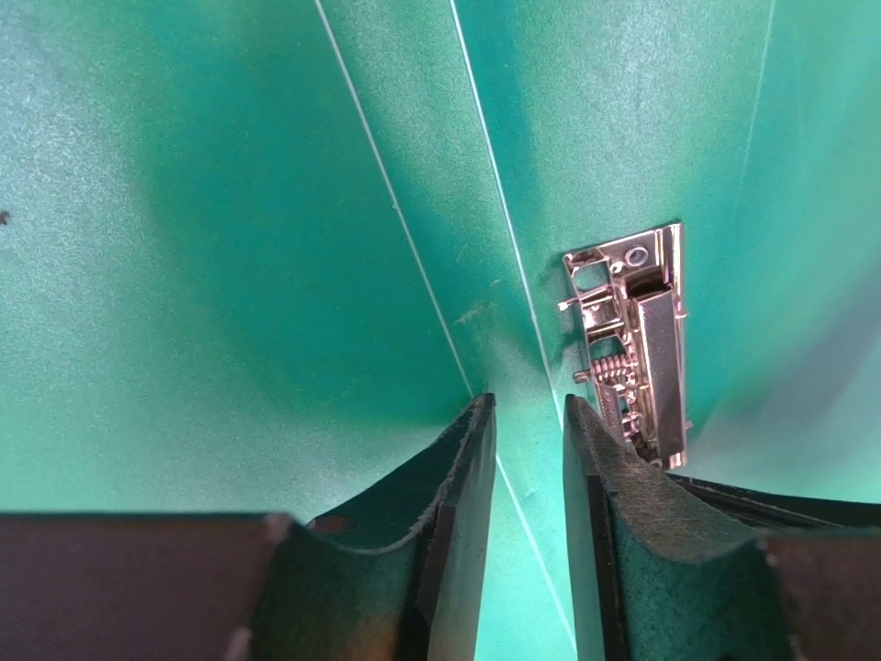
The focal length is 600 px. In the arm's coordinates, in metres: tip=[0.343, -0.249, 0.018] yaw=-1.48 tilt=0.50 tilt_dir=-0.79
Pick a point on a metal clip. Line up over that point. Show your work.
Metal clip: pixel (621, 272)
Spot straight below the gripper: (517, 396)
Offset right in the picture: about 0.026 m
Offset up in the picture: about 0.033 m
Picture right, in the arm's axes = (cos(yaw), sin(yaw)) = (cos(-1.48), sin(-1.48)) = (0.091, -0.996)
Picture up, in the arm's axes = (-sin(yaw), cos(yaw)) = (0.996, 0.091)
Move = offset right * picture right + offset up * picture up = 0.026 * (0.091, -0.996) + 0.033 * (0.996, 0.091) = (0.035, -0.023) m
Goal = tip + move = (0.343, -0.249) + (0.035, -0.023) = (0.378, -0.272) m
Distance to move = sqrt(0.035^2 + (-0.023)^2) = 0.042 m
Lined up before the move (within 0.02 m)? 0.042 >= 0.02, so no
